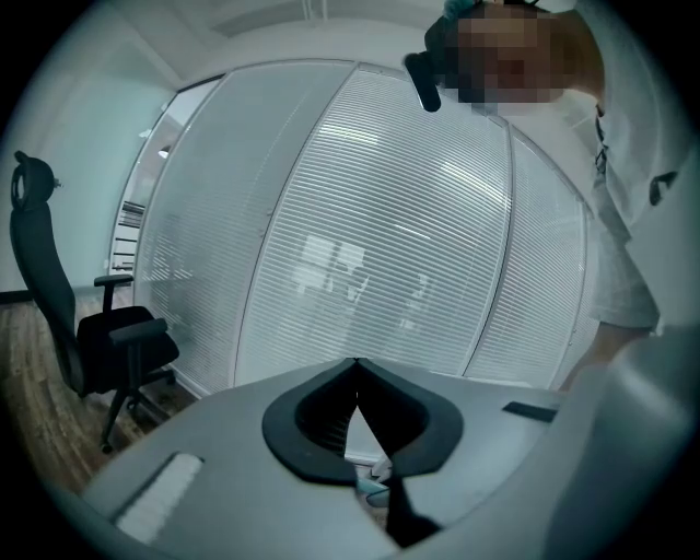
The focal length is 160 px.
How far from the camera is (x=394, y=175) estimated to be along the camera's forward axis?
0.653 meters

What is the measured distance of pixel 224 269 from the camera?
2.190 feet

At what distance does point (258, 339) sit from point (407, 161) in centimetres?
108.3

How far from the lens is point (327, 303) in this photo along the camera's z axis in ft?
2.232

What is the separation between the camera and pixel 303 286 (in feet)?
2.229

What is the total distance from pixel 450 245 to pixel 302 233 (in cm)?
64.9

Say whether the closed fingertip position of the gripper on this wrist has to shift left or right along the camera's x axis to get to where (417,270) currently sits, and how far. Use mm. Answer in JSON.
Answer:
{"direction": "right", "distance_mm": 272}

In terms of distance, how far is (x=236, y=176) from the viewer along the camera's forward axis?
650mm

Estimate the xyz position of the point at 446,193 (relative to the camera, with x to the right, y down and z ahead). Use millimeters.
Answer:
(444, -400, 652)

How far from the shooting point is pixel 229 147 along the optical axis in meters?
0.640

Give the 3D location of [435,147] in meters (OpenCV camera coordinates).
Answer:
(0.424, -0.663, 0.641)

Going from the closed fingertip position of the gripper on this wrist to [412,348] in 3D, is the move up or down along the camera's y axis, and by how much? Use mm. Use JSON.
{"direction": "down", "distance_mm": 258}

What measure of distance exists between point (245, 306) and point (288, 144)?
80.1 cm

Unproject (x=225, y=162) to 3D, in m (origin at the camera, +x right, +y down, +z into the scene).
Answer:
(-0.671, -0.626, 0.645)

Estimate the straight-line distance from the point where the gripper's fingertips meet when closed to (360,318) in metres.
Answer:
0.582

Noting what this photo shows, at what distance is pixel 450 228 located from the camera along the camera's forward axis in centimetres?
65.9

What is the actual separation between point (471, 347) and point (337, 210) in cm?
91.1

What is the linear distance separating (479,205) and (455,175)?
0.614 feet

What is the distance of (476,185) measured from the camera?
25.43 inches

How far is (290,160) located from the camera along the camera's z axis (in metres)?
0.647

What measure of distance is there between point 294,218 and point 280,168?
264mm

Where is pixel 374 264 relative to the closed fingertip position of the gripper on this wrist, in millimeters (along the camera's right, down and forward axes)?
(89, -115, 561)
